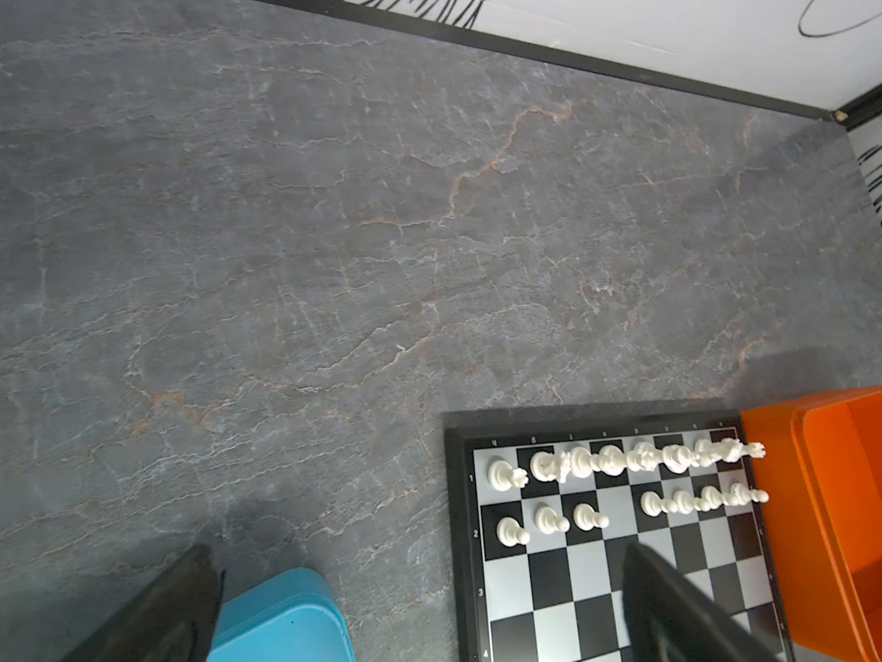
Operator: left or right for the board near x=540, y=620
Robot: right
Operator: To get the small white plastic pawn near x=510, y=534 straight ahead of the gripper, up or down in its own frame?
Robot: down
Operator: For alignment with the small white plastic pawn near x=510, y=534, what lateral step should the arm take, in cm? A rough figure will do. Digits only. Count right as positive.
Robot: 6
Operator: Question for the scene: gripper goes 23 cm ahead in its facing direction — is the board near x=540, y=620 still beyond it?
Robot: no
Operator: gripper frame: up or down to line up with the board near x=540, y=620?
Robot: down
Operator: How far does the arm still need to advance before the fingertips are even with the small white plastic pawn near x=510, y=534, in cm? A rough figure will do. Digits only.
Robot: 13
